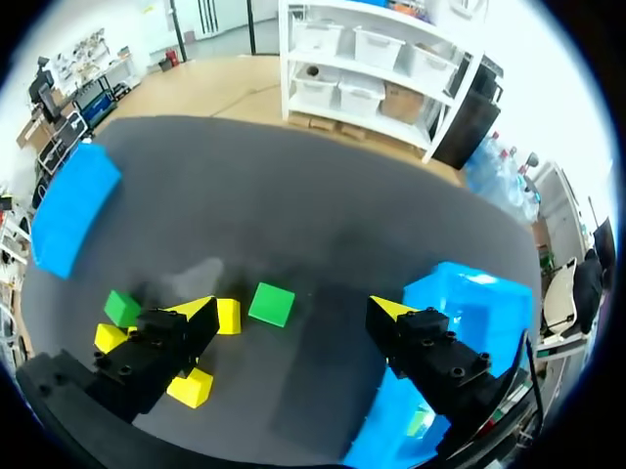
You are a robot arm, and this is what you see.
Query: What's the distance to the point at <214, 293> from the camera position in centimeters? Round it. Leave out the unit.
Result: 18
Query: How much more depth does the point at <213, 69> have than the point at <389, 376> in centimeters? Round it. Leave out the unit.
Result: 184
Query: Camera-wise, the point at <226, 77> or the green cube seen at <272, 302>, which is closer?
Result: green cube seen at <272, 302>
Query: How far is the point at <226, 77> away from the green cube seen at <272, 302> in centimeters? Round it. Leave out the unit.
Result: 258
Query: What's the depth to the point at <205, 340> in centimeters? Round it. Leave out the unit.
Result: 8
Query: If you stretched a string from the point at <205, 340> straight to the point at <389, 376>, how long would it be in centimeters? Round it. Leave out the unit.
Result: 15
